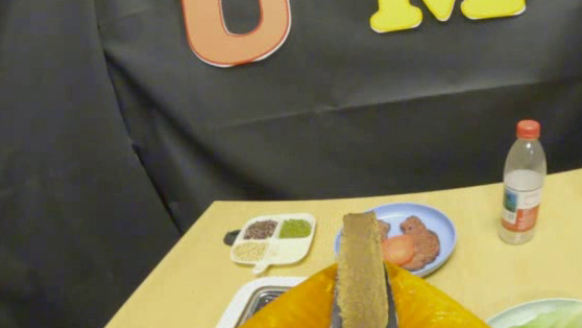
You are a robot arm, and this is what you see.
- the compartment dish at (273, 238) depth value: 64.8 centimetres
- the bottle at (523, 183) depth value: 39.5 centimetres
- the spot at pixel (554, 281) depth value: 34.8 centimetres
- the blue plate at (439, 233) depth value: 53.6 centimetres
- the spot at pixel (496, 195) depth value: 59.7 centimetres
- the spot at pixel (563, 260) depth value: 37.2 centimetres
